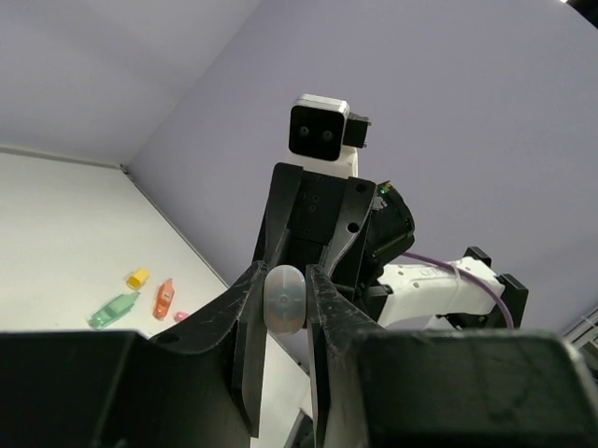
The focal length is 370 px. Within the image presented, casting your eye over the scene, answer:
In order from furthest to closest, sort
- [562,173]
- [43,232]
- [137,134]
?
[137,134] → [562,173] → [43,232]

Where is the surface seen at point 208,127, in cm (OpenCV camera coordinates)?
(-23.4, -25.7, 92.0)

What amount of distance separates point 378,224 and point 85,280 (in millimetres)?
461

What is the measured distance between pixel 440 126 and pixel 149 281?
2.203 feet

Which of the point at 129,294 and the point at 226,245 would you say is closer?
the point at 129,294

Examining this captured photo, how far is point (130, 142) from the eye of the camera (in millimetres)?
921

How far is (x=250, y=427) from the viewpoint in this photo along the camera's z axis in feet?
0.244

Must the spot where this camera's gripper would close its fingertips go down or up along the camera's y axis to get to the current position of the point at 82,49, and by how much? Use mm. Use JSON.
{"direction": "up", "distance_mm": 337}

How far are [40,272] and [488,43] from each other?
0.912 m

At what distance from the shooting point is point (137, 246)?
71.8cm

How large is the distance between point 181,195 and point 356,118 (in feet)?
2.504

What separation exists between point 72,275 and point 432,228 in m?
0.682

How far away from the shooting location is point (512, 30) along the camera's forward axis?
744 mm

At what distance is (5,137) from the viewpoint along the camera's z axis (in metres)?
0.658

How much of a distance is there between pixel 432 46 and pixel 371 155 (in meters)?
0.265

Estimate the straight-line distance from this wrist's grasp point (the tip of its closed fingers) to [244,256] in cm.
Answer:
77.9

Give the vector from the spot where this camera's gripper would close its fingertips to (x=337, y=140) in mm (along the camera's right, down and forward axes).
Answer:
(33, -83, 126)

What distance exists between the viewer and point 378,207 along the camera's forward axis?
0.332 m

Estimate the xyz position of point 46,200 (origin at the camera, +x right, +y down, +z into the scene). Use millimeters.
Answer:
(-439, -50, 623)

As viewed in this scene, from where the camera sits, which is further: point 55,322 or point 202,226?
point 202,226

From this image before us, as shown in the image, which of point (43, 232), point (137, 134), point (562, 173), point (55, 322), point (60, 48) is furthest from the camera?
point (137, 134)

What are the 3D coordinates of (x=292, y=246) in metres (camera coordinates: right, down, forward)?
(-0.006, 0.013, 0.263)

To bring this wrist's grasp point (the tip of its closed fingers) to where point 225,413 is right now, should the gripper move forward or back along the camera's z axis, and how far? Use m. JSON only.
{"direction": "back", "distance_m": 0.092}

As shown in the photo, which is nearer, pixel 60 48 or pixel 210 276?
pixel 60 48

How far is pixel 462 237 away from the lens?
2.570 feet

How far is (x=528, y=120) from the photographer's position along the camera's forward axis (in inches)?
29.29

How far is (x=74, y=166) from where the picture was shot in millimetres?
772
